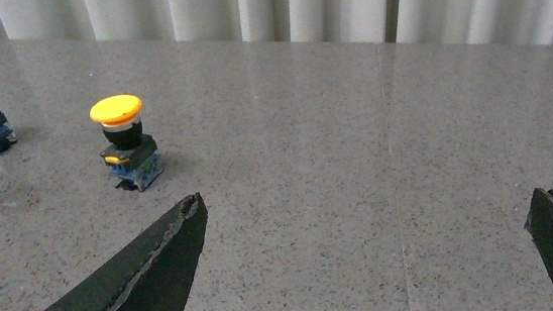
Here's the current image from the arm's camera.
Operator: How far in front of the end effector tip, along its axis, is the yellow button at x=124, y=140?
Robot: 0.190 m
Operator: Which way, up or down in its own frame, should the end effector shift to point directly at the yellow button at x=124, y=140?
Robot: down
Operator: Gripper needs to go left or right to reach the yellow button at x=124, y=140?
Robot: left
